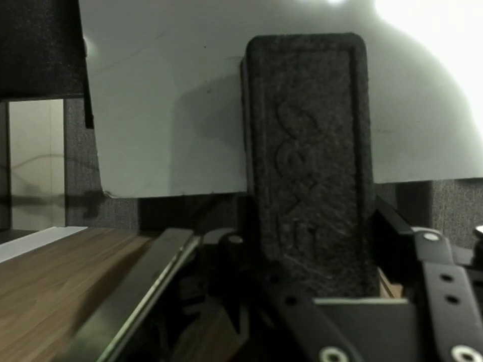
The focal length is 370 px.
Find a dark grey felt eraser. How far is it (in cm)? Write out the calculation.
Location: (306, 113)
Edge pixels: (247, 169), (371, 163)
Apparent span = sqrt((371 - 247)^2 + (169 - 163)^2) = 124 px
Actual span: about 5.1 cm
Depth = focal length * actual span / apparent span = 370 * 5.1 / 124 = 15.2 cm
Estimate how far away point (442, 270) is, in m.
0.100
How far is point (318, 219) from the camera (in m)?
0.150
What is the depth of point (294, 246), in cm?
14.9
